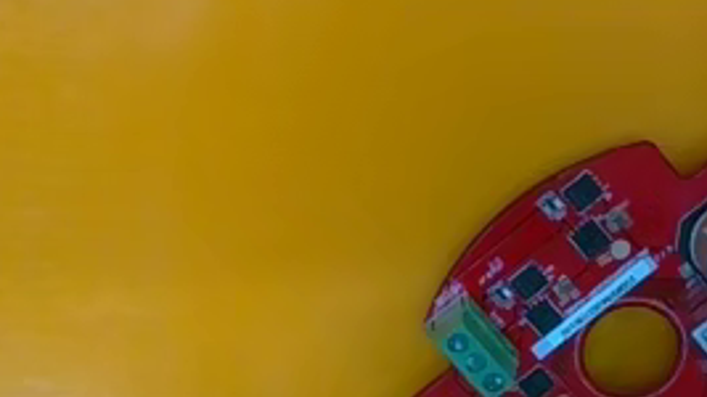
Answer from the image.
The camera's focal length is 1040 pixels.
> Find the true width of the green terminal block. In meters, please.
About 0.011 m
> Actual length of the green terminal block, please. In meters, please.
About 0.019 m
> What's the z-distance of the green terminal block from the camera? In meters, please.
About 0.195 m
